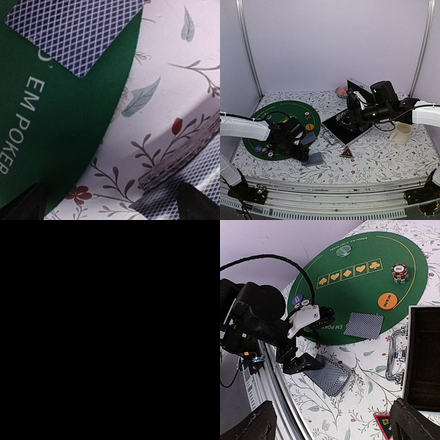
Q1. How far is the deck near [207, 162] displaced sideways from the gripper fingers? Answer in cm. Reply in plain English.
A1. Should be 6.0 cm to the right.

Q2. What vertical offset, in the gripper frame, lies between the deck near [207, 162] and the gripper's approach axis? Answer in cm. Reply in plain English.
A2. Jog 2.1 cm up.

